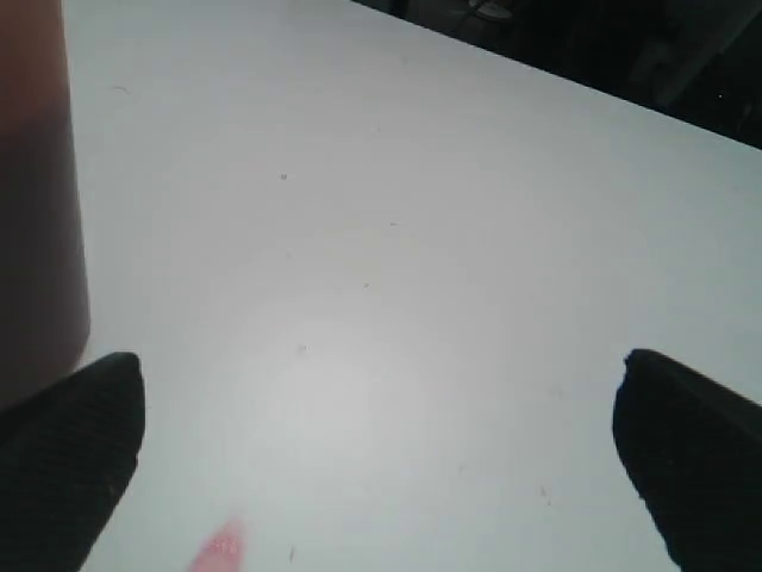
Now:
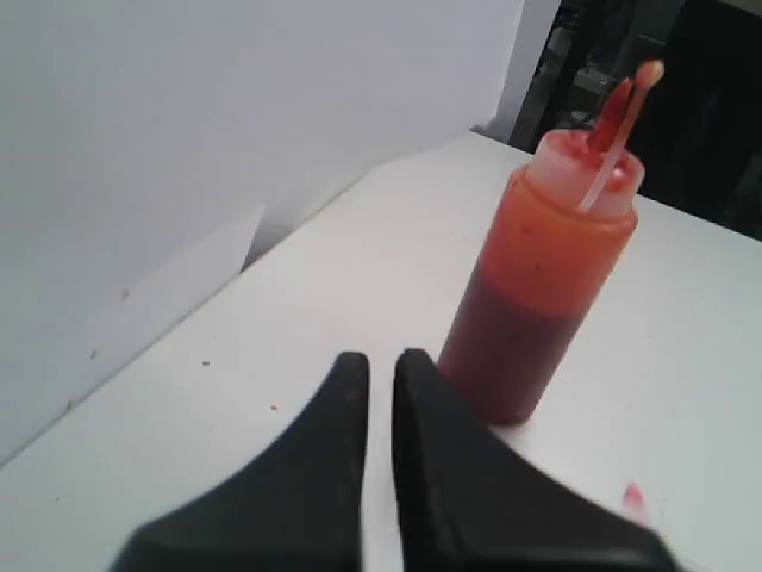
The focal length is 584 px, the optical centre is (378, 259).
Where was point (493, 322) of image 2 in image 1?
out of view
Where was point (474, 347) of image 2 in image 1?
out of view
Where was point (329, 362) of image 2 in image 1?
out of view
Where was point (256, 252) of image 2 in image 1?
out of view
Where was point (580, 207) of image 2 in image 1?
out of view
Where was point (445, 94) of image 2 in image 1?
out of view
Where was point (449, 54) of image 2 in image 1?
out of view
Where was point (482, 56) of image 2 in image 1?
out of view
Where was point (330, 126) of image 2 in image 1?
out of view
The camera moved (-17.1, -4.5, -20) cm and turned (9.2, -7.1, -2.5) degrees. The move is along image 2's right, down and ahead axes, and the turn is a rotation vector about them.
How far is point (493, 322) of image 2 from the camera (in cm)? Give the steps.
Match in image 1: out of view, so can't triangulate
Depth by eye ≈ 32.5 cm
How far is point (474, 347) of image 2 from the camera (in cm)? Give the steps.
Match in image 1: out of view, so can't triangulate
Depth by eye ≈ 34.1 cm
